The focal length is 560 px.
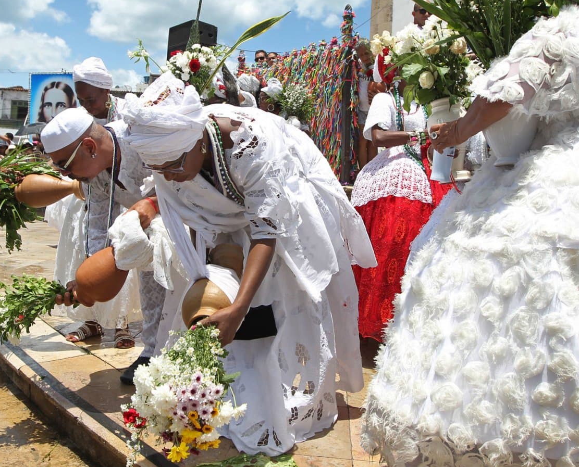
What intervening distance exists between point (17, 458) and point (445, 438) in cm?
233

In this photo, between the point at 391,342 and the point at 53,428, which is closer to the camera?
the point at 391,342

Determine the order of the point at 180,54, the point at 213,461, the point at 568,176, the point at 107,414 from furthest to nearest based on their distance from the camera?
the point at 180,54 > the point at 107,414 > the point at 213,461 > the point at 568,176

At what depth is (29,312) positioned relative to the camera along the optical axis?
10.8 ft

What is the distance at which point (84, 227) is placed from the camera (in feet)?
12.8

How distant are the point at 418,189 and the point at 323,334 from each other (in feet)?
5.29

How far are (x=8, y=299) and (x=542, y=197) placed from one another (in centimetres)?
299

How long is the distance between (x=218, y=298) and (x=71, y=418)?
1462 millimetres

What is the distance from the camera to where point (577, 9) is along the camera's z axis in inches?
81.2

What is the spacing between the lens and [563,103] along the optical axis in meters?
2.00

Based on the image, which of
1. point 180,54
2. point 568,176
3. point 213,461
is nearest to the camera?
point 568,176

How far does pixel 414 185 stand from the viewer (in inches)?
157

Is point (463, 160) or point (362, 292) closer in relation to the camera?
point (463, 160)

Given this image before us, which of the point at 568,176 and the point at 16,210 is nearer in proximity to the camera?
the point at 568,176

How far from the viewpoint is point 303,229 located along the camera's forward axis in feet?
8.94

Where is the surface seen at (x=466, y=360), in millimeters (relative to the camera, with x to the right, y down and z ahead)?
(585, 421, 1844)

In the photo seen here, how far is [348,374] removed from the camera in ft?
10.1

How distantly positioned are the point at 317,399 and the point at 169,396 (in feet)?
3.72

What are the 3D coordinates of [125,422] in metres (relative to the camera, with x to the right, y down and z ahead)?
(-0.61, 0.71, 2.09)

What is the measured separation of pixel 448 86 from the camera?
2.68 m

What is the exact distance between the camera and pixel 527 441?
5.58 ft

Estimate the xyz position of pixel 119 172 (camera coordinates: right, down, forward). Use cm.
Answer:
(-102, -37, 335)

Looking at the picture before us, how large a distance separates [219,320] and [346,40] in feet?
20.4
